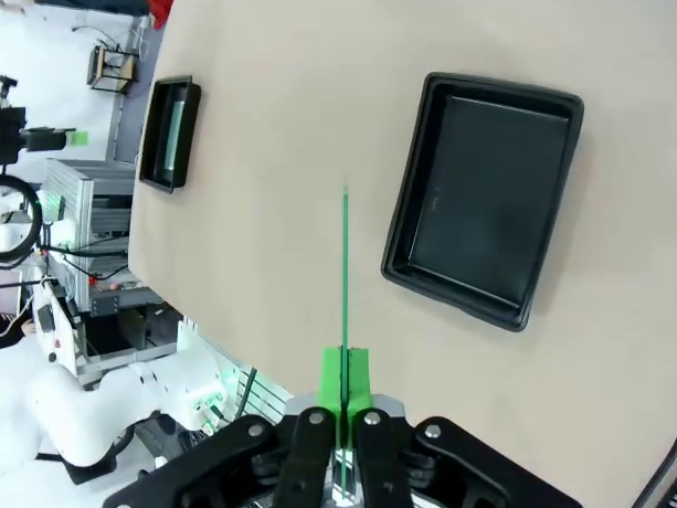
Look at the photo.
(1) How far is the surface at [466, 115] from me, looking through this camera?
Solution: 32.8 centimetres.
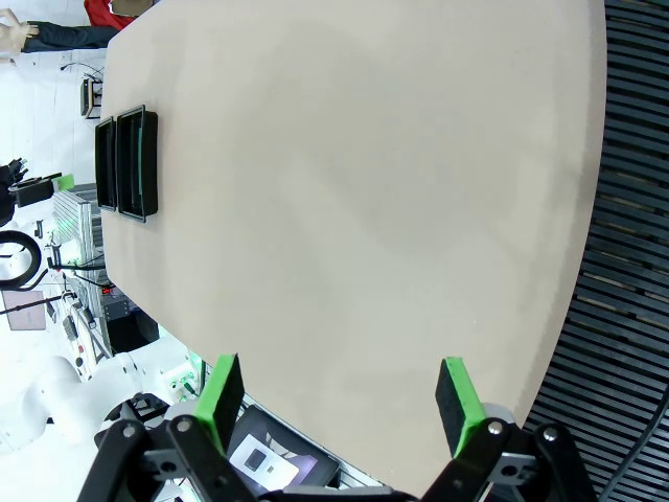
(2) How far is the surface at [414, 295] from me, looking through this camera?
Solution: 30.0 centimetres.
